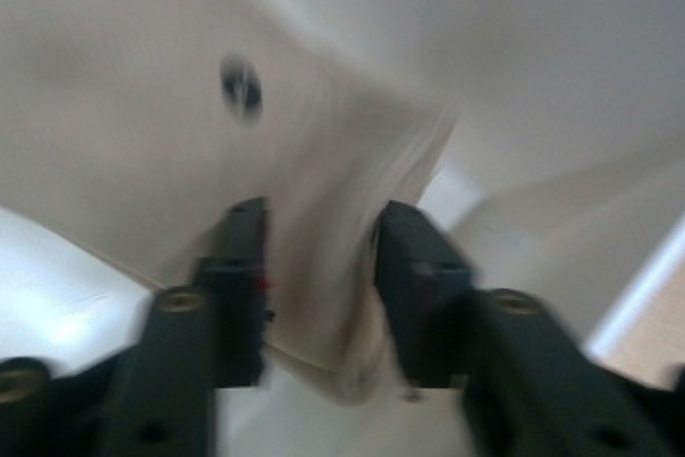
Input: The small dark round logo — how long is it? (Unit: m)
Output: 0.02
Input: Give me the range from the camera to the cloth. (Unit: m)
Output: 0.13
